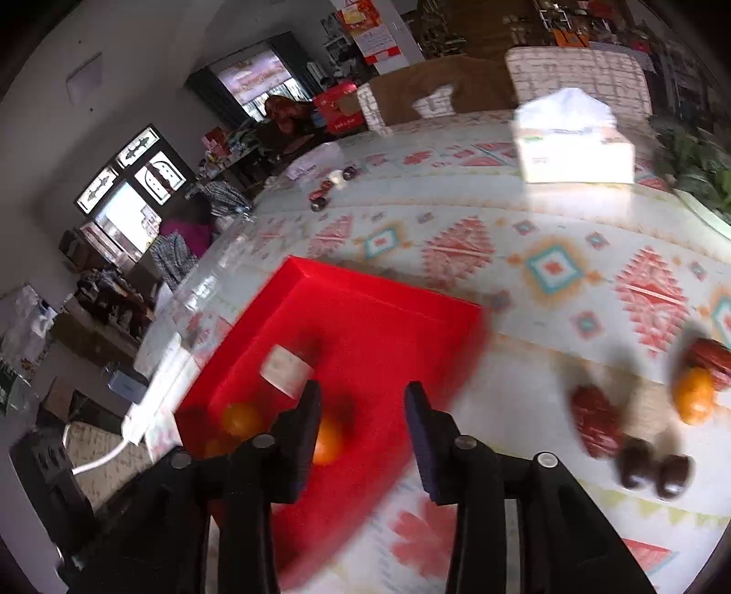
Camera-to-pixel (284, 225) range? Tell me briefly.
47.9 cm or so.
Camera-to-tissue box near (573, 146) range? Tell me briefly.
18.0 cm or so.
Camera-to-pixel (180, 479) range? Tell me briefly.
5.4 cm or so.
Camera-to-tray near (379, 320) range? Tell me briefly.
23.4 cm or so.
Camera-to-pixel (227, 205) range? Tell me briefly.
101.2 cm or so.
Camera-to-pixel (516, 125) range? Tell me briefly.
22.2 cm or so.
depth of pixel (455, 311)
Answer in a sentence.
It's about 17.8 cm away.
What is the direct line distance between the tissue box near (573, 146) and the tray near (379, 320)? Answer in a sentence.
It comes to 26.7 cm.
